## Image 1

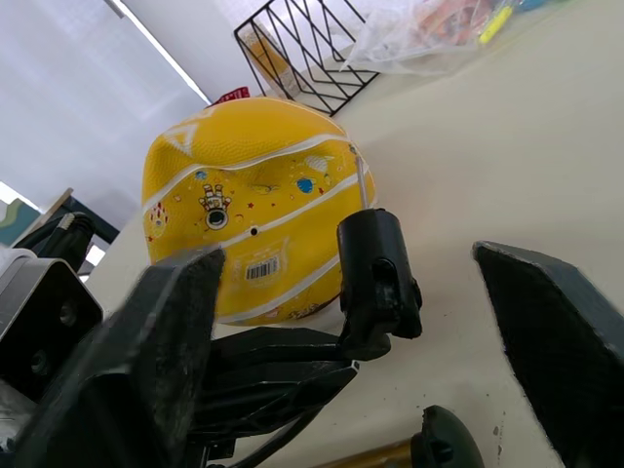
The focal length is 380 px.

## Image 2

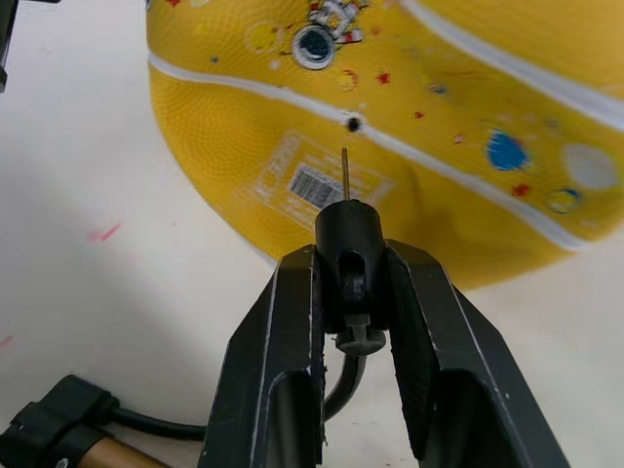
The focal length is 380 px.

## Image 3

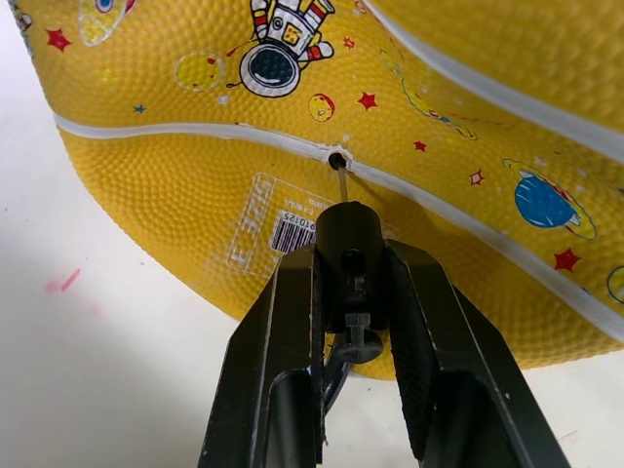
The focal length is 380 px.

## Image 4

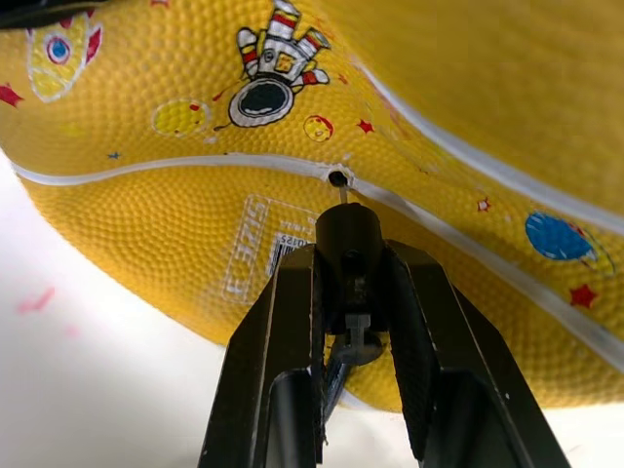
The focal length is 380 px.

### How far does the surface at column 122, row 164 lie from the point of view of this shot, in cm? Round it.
~11 centimetres

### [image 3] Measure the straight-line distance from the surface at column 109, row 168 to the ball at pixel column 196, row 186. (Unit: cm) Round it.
~3 centimetres

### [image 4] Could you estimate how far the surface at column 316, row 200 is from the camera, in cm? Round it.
~12 centimetres

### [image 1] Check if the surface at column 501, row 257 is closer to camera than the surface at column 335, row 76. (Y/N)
Y

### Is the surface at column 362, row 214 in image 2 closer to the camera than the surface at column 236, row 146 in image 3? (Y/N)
Y

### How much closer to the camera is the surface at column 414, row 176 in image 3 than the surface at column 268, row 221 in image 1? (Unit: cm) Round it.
16 centimetres

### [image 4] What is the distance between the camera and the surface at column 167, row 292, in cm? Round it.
~11 centimetres

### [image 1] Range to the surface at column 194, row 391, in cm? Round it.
~8 centimetres

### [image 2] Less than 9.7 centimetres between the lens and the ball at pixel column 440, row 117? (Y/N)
N

